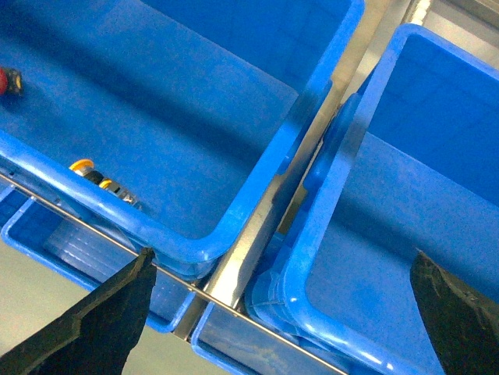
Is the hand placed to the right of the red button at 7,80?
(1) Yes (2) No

1

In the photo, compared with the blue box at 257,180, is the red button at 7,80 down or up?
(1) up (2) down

1

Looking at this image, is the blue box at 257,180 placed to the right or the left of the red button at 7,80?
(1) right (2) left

1

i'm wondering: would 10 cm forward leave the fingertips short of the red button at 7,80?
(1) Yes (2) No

1

